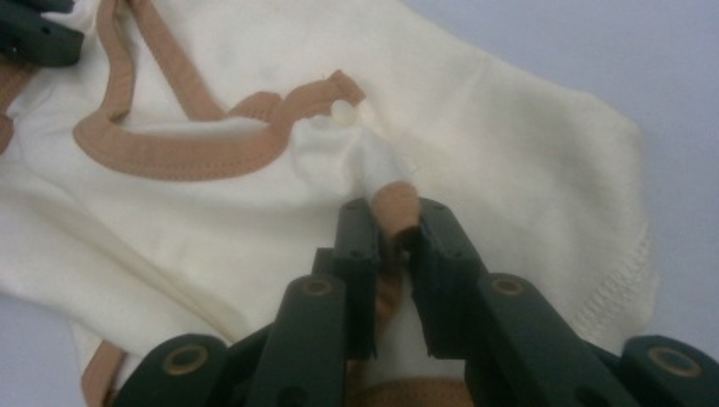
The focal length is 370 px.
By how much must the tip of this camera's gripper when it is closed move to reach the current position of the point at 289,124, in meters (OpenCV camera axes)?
(-0.031, -0.032, 0.004)

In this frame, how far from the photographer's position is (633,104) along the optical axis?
0.365ft

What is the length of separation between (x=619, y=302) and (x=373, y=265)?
0.181 ft

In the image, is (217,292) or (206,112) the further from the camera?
(206,112)

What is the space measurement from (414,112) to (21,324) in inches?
6.58

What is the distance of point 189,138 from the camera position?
0.124 m

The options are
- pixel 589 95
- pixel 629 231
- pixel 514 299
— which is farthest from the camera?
pixel 589 95

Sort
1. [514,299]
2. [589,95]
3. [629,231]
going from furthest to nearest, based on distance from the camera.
[589,95], [629,231], [514,299]

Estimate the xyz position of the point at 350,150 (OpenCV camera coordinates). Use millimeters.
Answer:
(-3, -15, 105)

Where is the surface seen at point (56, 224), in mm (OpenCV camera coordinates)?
(-106, 7, 128)

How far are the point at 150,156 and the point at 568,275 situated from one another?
12.9 cm

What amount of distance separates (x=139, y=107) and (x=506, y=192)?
14.1 cm

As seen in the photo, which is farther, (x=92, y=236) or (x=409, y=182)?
(x=92, y=236)

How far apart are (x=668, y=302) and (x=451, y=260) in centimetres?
6.7

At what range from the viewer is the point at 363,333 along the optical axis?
7.4 cm

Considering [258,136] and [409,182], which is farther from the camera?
[258,136]

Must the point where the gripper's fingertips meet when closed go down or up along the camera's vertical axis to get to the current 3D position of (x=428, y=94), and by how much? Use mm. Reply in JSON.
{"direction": "up", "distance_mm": 44}

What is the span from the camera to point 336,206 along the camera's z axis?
102 millimetres

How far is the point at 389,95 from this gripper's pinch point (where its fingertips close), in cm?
4.7

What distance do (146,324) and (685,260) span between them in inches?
5.84

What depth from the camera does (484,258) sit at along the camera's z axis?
0.092m

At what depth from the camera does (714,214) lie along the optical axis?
100 millimetres

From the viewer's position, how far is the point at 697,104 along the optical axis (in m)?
0.107

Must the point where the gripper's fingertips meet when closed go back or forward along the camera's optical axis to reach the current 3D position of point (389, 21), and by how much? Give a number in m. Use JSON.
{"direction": "forward", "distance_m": 0.024}

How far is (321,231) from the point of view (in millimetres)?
103

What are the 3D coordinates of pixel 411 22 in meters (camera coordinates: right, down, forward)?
(0.019, -0.066, 0.134)

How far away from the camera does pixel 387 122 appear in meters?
0.122
